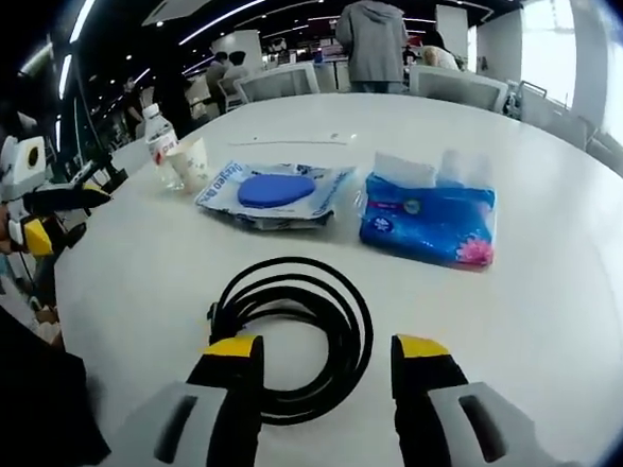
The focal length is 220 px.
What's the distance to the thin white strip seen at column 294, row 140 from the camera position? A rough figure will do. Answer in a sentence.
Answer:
The distance from the camera to the thin white strip seen at column 294, row 140 is 18 in.
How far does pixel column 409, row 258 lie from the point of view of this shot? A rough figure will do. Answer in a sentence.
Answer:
From where the picture was taken, pixel column 409, row 258 is about 8 in away.
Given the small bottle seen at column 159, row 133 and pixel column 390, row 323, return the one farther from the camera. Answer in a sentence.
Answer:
For the small bottle seen at column 159, row 133 versus pixel column 390, row 323, the deeper object is the small bottle seen at column 159, row 133.
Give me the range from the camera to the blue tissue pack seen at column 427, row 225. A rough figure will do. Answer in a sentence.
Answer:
The camera is separated from the blue tissue pack seen at column 427, row 225 by 8 in.
